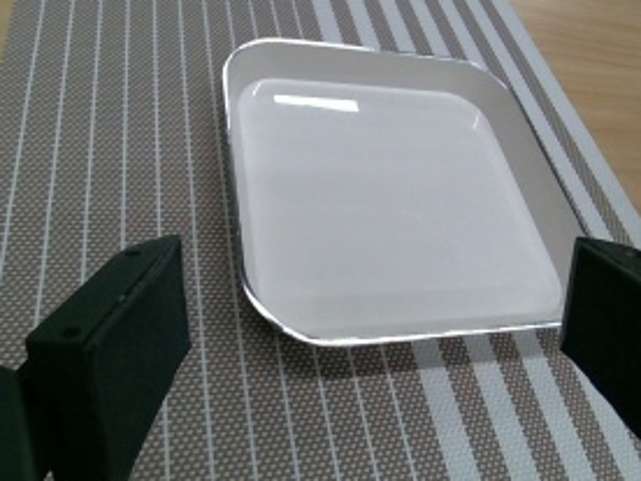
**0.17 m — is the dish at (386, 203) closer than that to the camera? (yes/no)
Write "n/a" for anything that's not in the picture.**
no

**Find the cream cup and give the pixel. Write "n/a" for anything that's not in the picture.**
n/a

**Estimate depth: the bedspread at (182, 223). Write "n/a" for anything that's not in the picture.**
n/a

